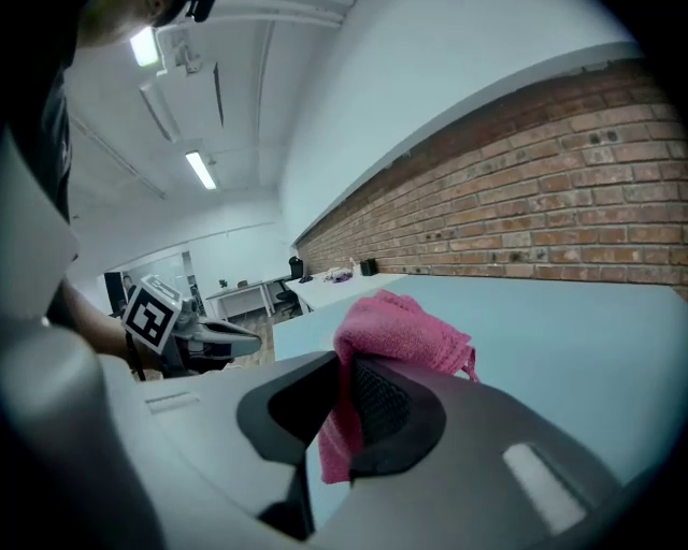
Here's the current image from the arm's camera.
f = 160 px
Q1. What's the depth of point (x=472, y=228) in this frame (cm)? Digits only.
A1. 55.4

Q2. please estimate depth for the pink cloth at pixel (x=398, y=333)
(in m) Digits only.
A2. 0.090

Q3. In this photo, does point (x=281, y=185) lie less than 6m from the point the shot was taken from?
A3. Yep

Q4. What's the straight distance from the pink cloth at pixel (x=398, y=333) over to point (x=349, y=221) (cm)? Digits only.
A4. 140.8

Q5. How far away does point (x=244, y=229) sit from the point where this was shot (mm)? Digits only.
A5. 3696

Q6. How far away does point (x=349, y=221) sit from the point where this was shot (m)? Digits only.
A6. 1.407

